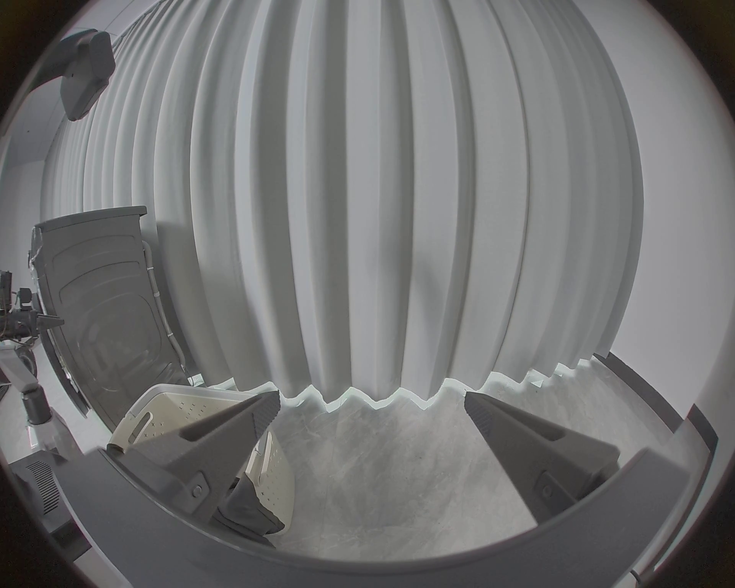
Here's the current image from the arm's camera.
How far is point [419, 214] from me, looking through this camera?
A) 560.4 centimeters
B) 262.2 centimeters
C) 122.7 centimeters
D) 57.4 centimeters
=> D
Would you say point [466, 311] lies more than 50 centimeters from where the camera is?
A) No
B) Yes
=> B
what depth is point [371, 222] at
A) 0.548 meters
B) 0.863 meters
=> A
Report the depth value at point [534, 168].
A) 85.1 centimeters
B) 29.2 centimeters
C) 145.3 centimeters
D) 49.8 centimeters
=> D
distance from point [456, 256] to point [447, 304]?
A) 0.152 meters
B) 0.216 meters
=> A
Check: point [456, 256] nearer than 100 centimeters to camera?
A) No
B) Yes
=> B
